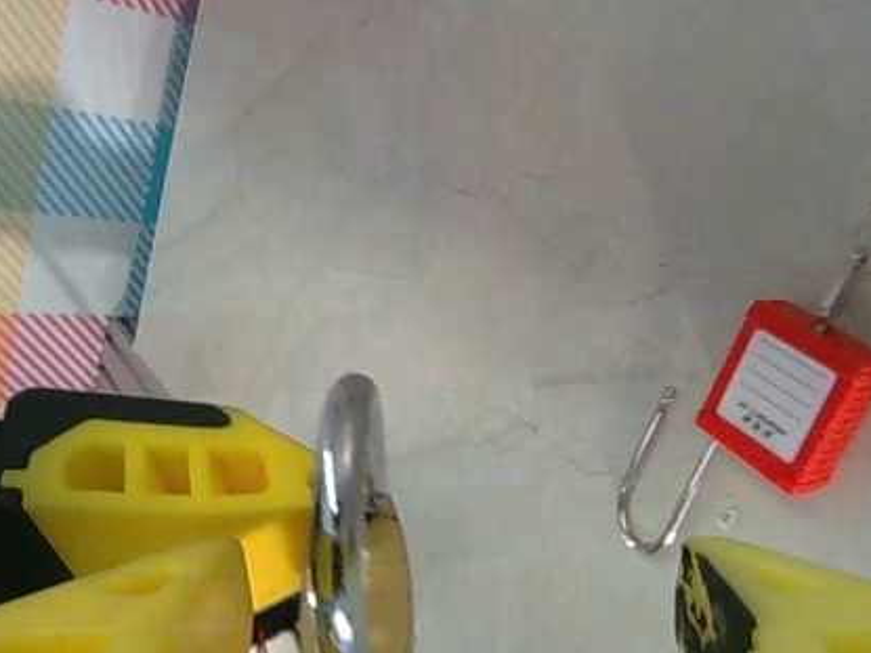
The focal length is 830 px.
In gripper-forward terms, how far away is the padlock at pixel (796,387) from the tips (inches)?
5.1 inches from the fingertips.
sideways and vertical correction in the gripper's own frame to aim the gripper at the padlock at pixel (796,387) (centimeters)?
You'd move 9.8 centimeters right and 6.2 centimeters down.
